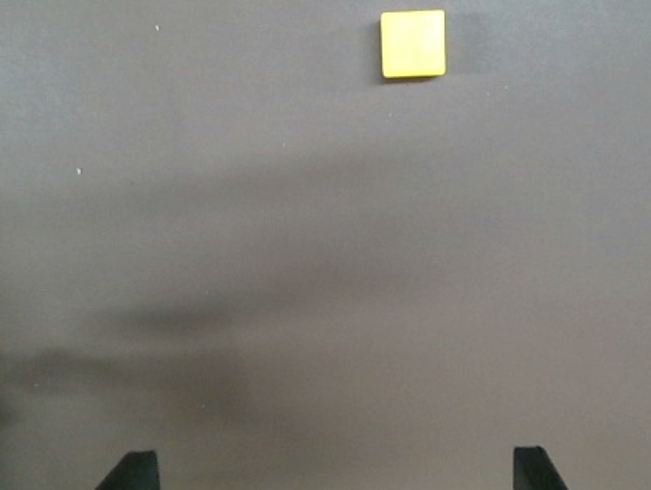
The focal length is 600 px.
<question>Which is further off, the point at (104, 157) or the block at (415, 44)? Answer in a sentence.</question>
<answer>The point at (104, 157) sits farther back.</answer>
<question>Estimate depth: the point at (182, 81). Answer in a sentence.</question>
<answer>It's about 553 millimetres away.</answer>
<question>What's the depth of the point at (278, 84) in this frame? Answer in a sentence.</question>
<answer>The point at (278, 84) sits about 543 millimetres away.</answer>
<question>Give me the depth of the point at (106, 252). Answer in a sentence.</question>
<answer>The depth is 609 millimetres.</answer>
